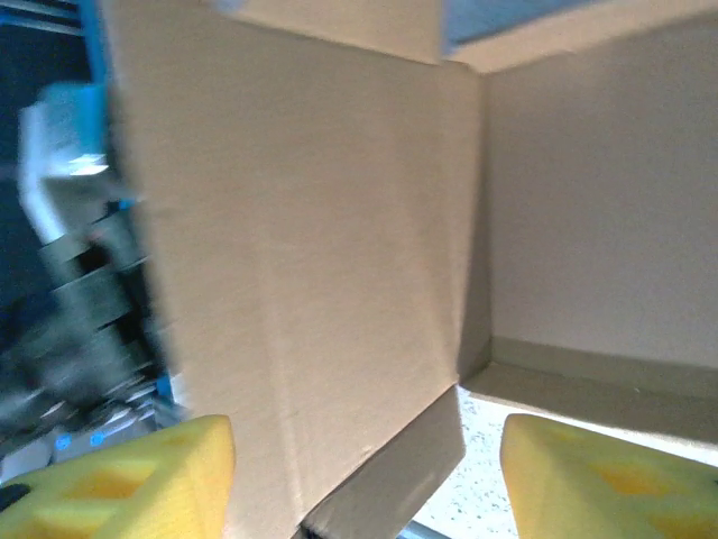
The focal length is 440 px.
> Say which is more distant from the camera: the spot at pixel (247, 195) or the cardboard panel seen at (303, 247). Answer in a sentence.
Between the spot at pixel (247, 195) and the cardboard panel seen at (303, 247), the greater distance from the camera belongs to the cardboard panel seen at (303, 247).
> Say which is more distant from the camera: the spot at pixel (229, 463) or the spot at pixel (11, 419). Answer in a sentence.
Between the spot at pixel (229, 463) and the spot at pixel (11, 419), the greater distance from the camera belongs to the spot at pixel (11, 419).
> Say which is more distant from the camera: the spot at pixel (39, 438) or the spot at pixel (641, 83). Answer in a sentence.
Between the spot at pixel (39, 438) and the spot at pixel (641, 83), the greater distance from the camera belongs to the spot at pixel (641, 83).
> Say which is more distant from the camera: the spot at pixel (323, 495) or the spot at pixel (599, 125). Answer in a sentence.
Between the spot at pixel (323, 495) and the spot at pixel (599, 125), the greater distance from the camera belongs to the spot at pixel (599, 125).
> The cardboard panel seen at (303, 247) from the spot at pixel (641, 83), distance (m)? Answer in a sentence.
The estimated distance from the spot at pixel (641, 83) to the cardboard panel seen at (303, 247) is 0.195 m.
> Find the real distance, not the image one, between the spot at pixel (247, 195) and the spot at pixel (599, 125). In m, please. Answer in a sentence.
The Euclidean distance from the spot at pixel (247, 195) to the spot at pixel (599, 125) measures 0.200 m.
> Find the distance between the spot at pixel (323, 495) and the spot at pixel (229, 463). In m, please. Answer in a sentence.
The direct distance between the spot at pixel (323, 495) and the spot at pixel (229, 463) works out to 0.108 m.
> Please compute the straight-line distance between the spot at pixel (11, 419) and the spot at pixel (39, 438). In m, please. Answer in a sentence.
The vector from the spot at pixel (11, 419) to the spot at pixel (39, 438) has a length of 0.027 m.
